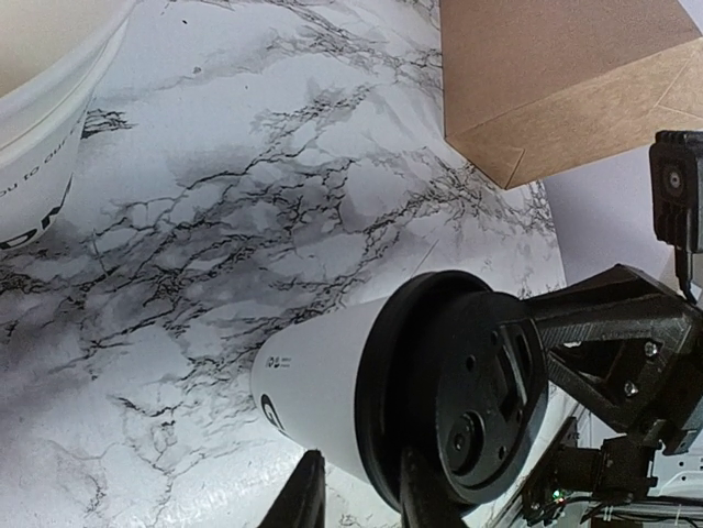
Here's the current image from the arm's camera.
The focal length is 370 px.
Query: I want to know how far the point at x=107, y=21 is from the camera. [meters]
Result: 0.044 meters
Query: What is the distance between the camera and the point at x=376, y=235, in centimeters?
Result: 25.8 centimeters
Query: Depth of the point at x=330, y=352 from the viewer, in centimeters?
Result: 12.2 centimeters
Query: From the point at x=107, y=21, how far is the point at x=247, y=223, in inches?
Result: 6.0 inches
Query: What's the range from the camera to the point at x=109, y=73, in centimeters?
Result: 14.9 centimeters
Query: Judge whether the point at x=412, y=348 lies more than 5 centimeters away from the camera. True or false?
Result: true
